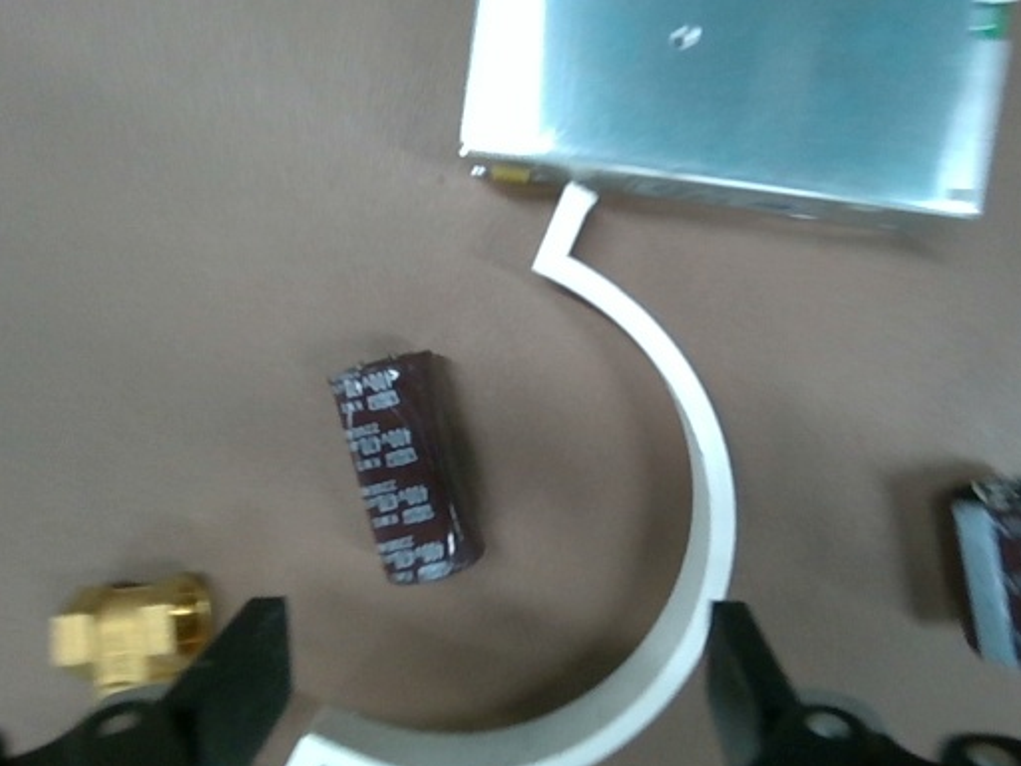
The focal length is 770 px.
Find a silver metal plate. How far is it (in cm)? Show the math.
Location: (761, 30)
Edges: (477, 12), (1007, 51)
Apparent size = sqrt((1007 - 477)^2 + (51 - 12)^2) = 531 px
Real size ≈ 13.1 cm
Distance = focal length * real size / apparent size = 770 * 13.1 / 531 = 19.0 cm
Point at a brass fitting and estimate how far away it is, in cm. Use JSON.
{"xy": [134, 631], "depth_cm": 21.9}
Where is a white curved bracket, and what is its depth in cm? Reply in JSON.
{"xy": [703, 506], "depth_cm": 22.1}
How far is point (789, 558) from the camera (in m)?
0.239
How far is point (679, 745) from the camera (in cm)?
24.3
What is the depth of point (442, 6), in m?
0.225
